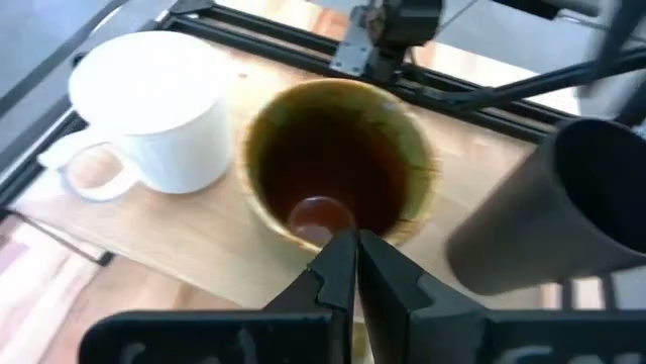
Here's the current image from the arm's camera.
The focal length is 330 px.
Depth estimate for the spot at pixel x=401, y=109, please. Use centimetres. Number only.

18.0

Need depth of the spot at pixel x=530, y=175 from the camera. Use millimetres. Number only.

171

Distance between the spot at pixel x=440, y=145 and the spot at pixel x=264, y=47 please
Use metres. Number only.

0.332

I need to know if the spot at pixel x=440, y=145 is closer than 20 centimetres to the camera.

No

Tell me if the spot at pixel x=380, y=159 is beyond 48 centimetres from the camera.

No

